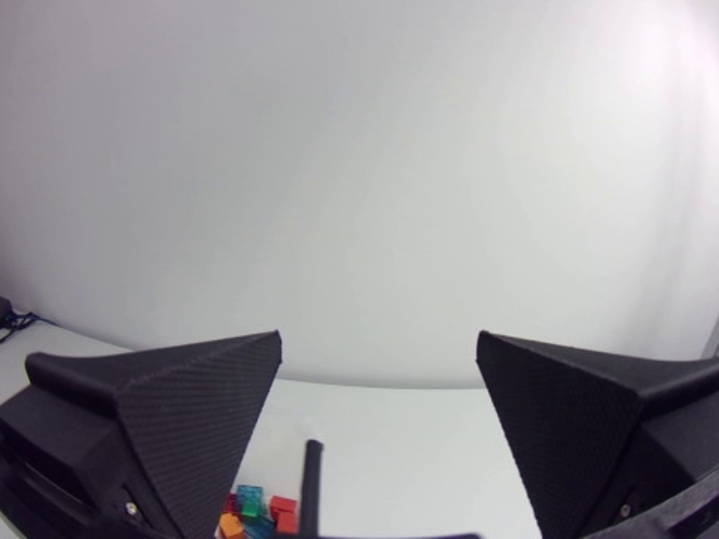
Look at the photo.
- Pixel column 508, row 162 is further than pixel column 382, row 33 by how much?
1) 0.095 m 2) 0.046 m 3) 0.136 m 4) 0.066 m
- 4
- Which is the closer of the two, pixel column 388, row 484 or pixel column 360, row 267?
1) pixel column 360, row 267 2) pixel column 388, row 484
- 2
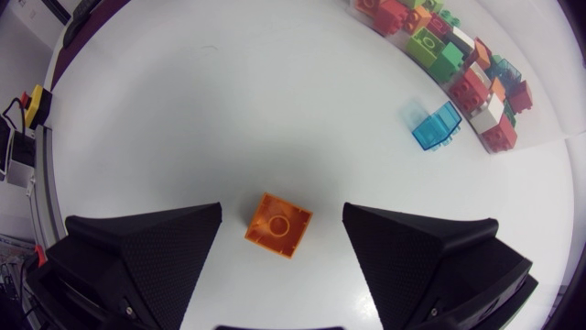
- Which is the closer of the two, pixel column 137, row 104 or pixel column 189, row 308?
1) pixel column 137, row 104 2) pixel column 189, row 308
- 2
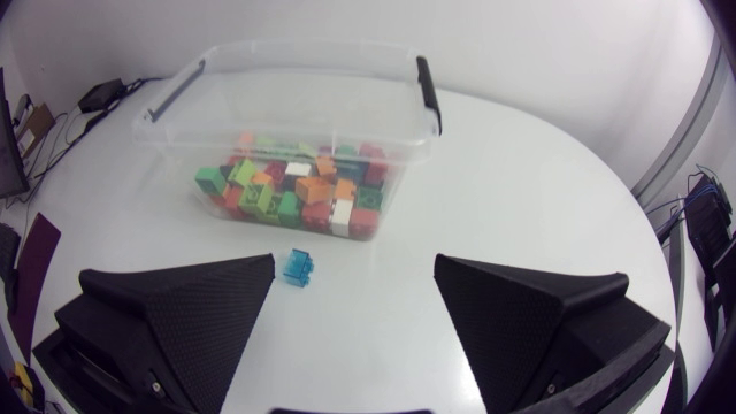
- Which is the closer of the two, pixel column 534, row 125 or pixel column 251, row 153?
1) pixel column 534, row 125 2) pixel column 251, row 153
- 2
